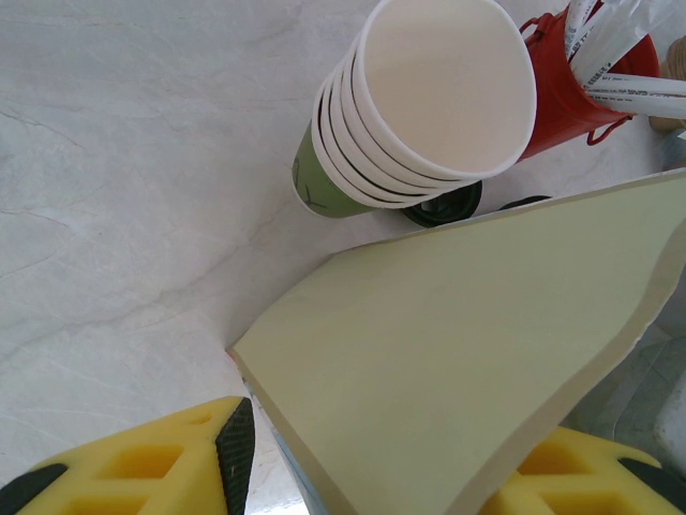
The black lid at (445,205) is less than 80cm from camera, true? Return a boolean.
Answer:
true
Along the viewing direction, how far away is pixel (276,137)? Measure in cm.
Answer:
32.7cm
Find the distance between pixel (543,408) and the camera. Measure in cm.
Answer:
6.2cm
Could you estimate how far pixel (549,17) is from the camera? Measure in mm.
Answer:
302mm
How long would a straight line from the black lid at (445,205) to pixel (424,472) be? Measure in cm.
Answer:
31.7cm
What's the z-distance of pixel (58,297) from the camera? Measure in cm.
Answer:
26.8cm
